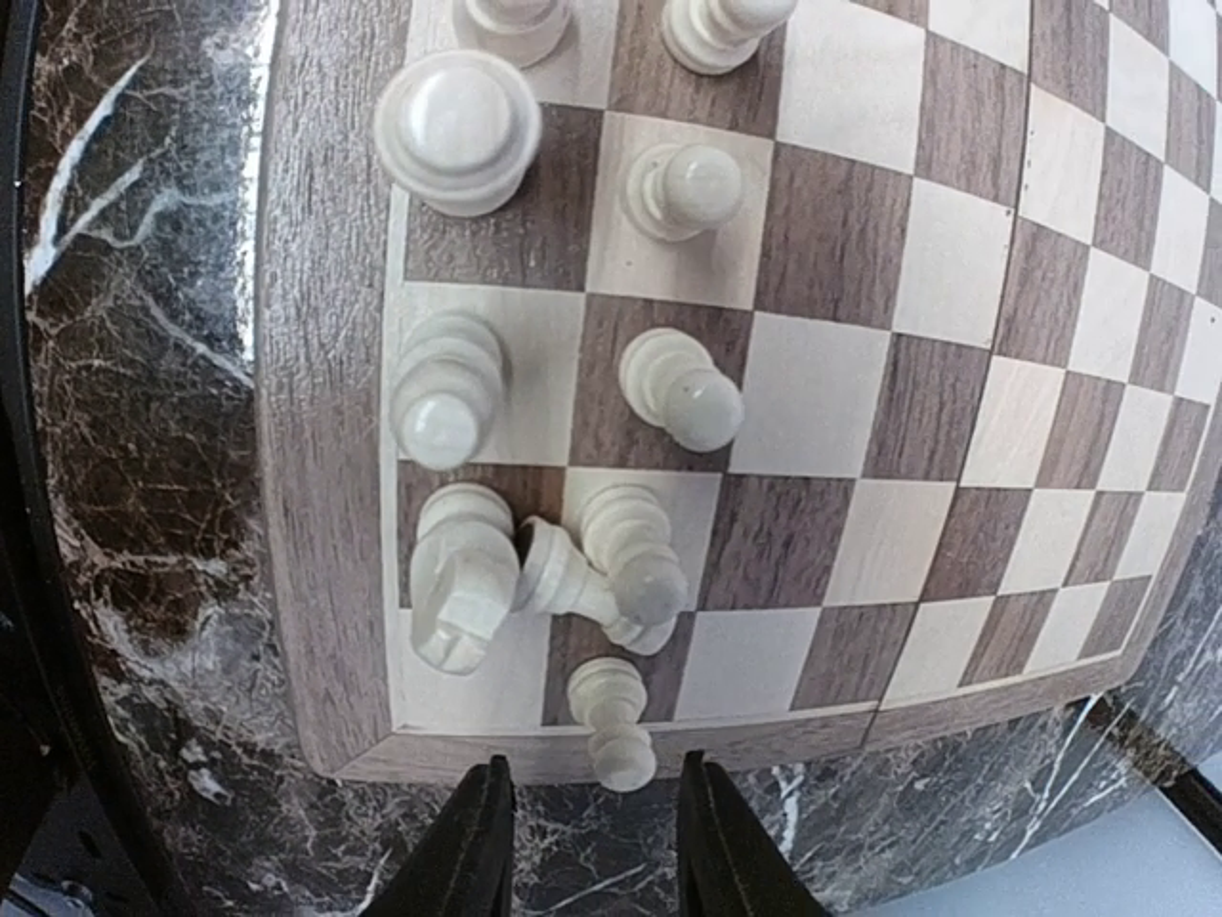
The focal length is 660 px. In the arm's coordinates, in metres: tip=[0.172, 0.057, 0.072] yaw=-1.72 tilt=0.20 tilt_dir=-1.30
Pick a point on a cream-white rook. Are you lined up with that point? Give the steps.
Cream-white rook: pixel (455, 115)
Going straight down, the gripper lands at: (561, 650)
Offset right in the picture: about -0.013 m
Offset up in the picture: about 0.092 m
Picture right, in the arm's axes = (cos(yaw), sin(yaw)) = (cos(-1.72), sin(-1.72)) = (-0.149, -0.989)
Picture up, in the arm's axes = (-sin(yaw), cos(yaw)) = (0.989, -0.149)
Move = offset right * picture right + offset up * picture up = -0.013 * (-0.149, -0.989) + 0.092 * (0.989, -0.149) = (0.093, -0.001) m
Goal = tip + move = (0.172, 0.057) + (0.093, -0.001) = (0.265, 0.056) m
Length of the move = sqrt(0.093^2 + (-0.001)^2) = 0.093 m
Lined up (within 0.02 m)? 0.093 >= 0.02, so no
